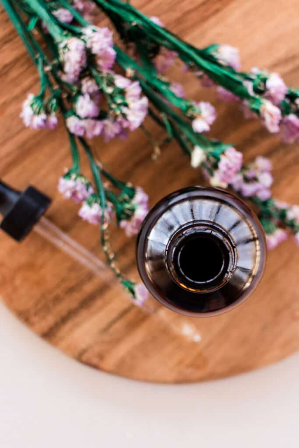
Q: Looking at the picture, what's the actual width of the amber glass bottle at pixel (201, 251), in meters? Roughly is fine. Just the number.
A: 0.05
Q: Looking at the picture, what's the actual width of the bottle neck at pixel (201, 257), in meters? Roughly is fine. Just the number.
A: 0.02
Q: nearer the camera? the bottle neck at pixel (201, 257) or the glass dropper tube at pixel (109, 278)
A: bottle neck
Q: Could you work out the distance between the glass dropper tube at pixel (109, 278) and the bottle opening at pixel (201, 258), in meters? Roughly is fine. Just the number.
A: 0.08
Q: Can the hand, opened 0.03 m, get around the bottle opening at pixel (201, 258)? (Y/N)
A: Y.
